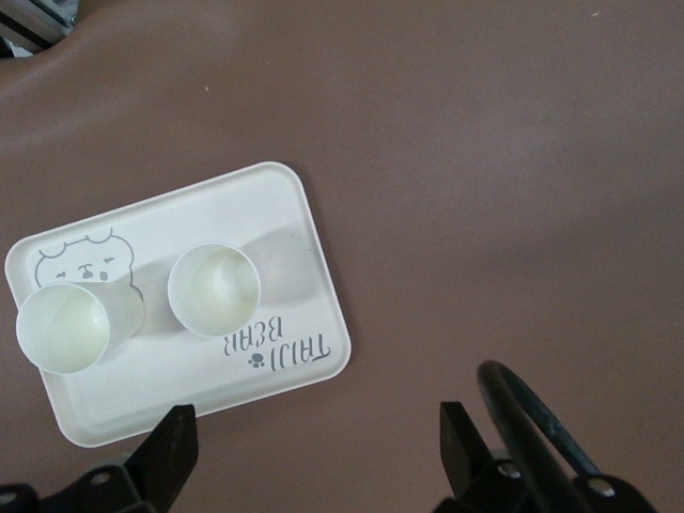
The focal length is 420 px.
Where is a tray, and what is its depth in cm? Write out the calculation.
Pixel: (293, 346)
Edge pixels: (145, 201), (210, 411)
Apparent span = sqrt((210 - 145)^2 + (411 - 201)^2) = 220 px
Physical span: about 22.1 cm
Depth = focal length * physical span / apparent span = 420 * 22.1 / 220 = 42.2 cm
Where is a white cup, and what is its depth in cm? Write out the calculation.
Pixel: (215, 285)
Edge pixels: (214, 243), (214, 336)
Apparent span = 336 - 243 = 93 px
Physical span: about 8.6 cm
Depth = focal length * physical span / apparent span = 420 * 8.6 / 93 = 38.8 cm
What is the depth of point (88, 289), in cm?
33.2
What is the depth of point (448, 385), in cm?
42.0
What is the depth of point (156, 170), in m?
0.410
